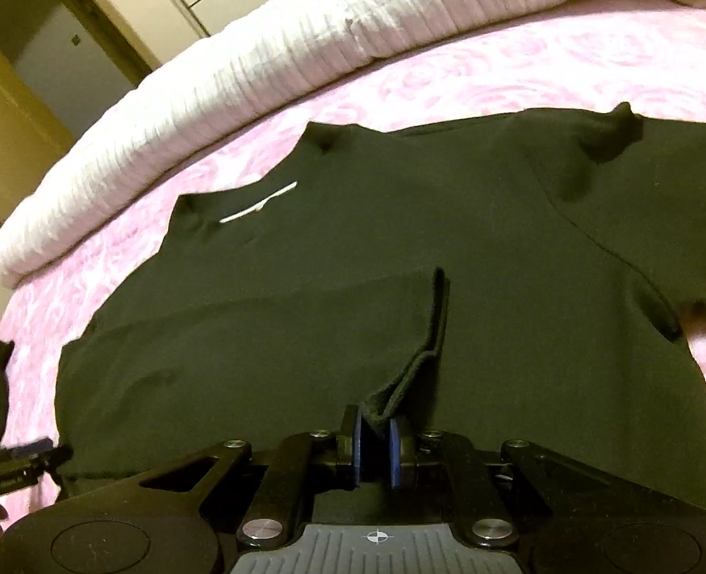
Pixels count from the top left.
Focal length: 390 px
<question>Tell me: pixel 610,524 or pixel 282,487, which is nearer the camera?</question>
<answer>The nearer one is pixel 610,524.</answer>
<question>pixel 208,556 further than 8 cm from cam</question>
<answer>No</answer>
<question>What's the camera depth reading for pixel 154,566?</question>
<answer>It's 4.1 cm away.</answer>
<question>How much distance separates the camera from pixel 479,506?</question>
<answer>Around 6.0 cm.</answer>
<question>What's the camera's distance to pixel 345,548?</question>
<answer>I'd estimate 5.1 cm.</answer>
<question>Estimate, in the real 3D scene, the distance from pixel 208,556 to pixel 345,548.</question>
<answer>2.2 cm</answer>
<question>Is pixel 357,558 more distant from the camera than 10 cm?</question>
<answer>No</answer>
